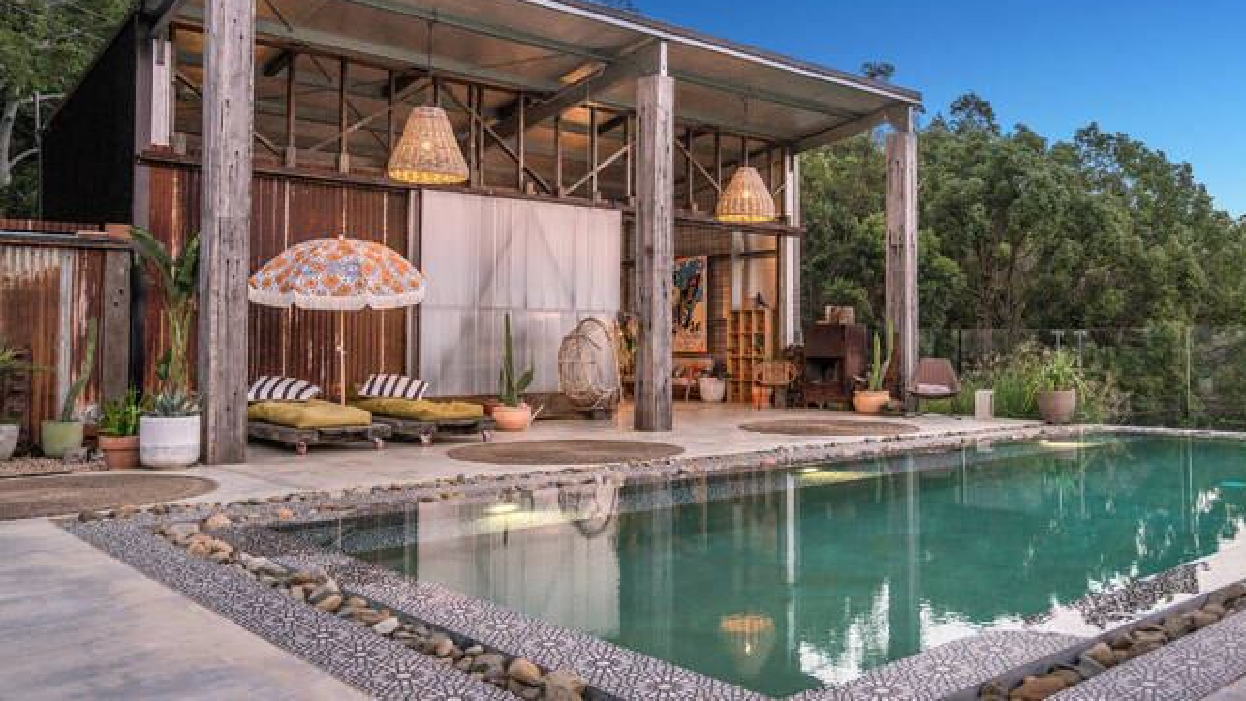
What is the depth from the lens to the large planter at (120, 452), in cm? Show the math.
Edge pixels: (97, 450), (139, 450)
True span across the line of sight ≈ 32.0 cm
Span in pixels = 139 − 97 = 42 px
Focal length ≈ 920 px
Depth = focal length × true span ÷ span in pixels = 920 × 32.0 ÷ 42 = 701.0 cm
